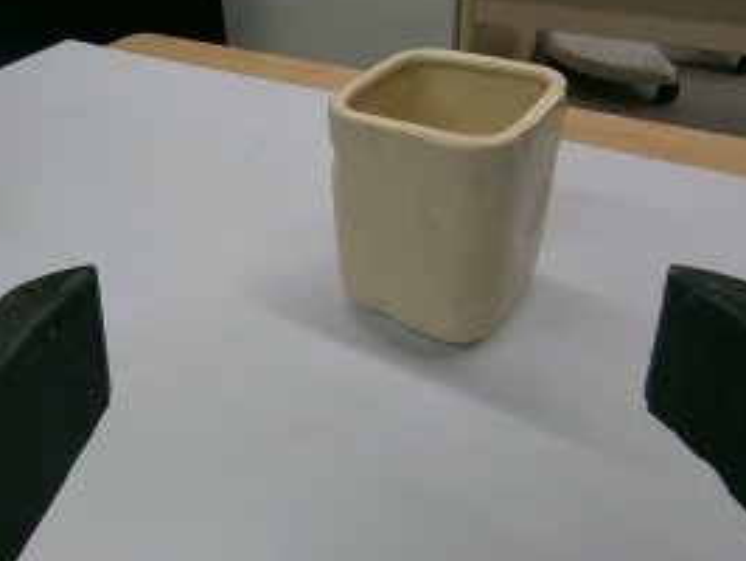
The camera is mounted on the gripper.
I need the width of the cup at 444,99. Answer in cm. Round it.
It measures about 9 cm.

